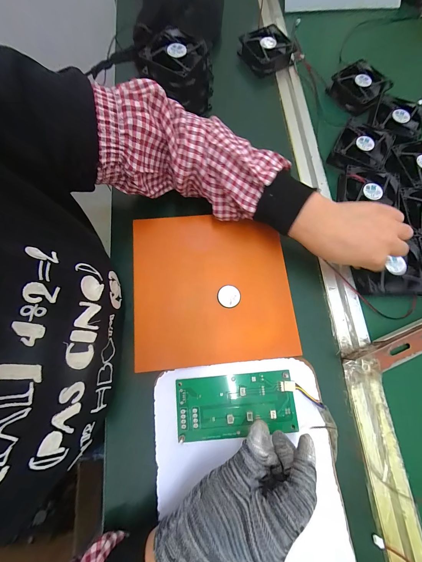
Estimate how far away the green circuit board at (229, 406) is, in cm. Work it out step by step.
Edge pixels: (176, 413), (294, 402)
Actual span: about 13.5 cm
Span in pixels = sqrt((294 - 176)^2 + (413 - 402)^2) = 119 px
Focal length: about 230 px
Depth = focal length * actual span / span in pixels = 230 * 13.5 / 119 = 26.1 cm
